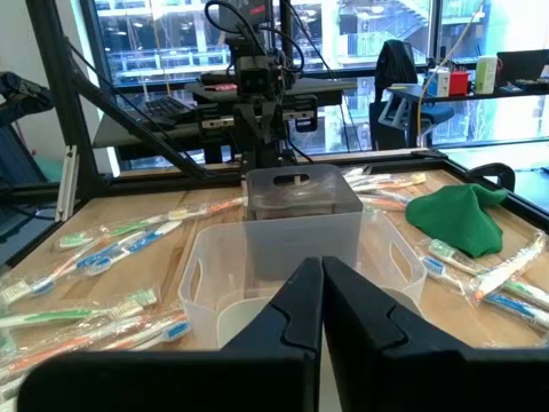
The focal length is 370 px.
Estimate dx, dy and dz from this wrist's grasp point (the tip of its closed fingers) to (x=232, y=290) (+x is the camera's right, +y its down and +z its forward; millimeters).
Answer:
(-61, 74, 304)

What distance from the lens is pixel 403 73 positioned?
3.111 metres

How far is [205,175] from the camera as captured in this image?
0.745 m

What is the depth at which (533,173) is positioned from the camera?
10.562 ft

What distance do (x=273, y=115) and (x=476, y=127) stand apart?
12.526 ft

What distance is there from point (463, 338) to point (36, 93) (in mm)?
916

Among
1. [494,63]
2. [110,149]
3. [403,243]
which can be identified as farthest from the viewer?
[494,63]

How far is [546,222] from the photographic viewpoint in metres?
0.484

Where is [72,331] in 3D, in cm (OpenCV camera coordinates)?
(-19.5, 12.1, 36.6)

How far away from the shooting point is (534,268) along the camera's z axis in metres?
0.405

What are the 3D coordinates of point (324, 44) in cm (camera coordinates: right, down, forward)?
(47.8, -154.5, 351.1)

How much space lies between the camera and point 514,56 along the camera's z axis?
2.385 m

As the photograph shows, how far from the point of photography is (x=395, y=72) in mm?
3157

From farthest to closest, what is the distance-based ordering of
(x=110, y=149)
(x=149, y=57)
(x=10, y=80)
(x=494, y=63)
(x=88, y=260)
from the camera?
1. (x=149, y=57)
2. (x=494, y=63)
3. (x=110, y=149)
4. (x=10, y=80)
5. (x=88, y=260)

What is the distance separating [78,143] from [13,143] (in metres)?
2.571

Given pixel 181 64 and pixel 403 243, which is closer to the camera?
pixel 403 243

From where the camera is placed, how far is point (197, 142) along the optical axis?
1.014 m

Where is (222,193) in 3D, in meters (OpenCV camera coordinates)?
(-0.099, -0.023, 0.717)

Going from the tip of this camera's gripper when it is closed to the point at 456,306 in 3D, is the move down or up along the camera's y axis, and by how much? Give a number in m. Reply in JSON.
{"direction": "down", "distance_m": 0.081}

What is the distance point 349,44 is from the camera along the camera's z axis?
3513mm

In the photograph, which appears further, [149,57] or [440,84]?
[149,57]

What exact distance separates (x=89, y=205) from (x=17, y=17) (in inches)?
116.22

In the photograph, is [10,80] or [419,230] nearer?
[419,230]

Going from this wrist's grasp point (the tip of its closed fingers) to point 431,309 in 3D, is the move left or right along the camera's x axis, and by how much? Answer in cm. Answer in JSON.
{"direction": "right", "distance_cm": 14.0}

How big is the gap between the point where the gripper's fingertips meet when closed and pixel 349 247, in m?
0.310

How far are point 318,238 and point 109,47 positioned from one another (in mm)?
3577

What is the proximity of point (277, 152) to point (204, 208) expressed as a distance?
0.205 metres
